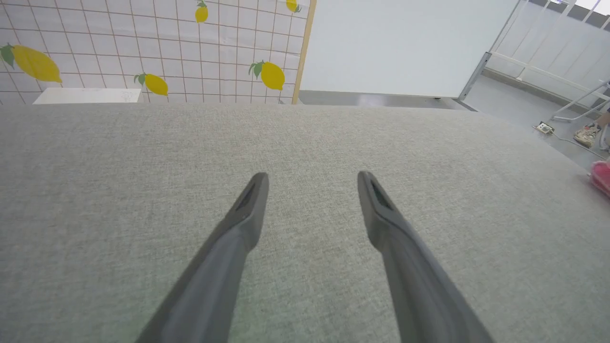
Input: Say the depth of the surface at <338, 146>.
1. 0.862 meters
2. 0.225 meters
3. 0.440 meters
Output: 2.
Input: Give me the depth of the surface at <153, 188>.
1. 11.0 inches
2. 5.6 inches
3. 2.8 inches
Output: 2.
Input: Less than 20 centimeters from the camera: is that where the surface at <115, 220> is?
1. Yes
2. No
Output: 1.
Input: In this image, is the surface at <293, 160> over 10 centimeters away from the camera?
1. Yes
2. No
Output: 1.
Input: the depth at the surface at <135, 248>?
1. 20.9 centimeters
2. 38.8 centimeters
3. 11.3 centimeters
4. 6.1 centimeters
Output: 3.
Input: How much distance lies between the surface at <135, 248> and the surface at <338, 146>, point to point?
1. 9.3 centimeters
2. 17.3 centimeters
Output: 2.
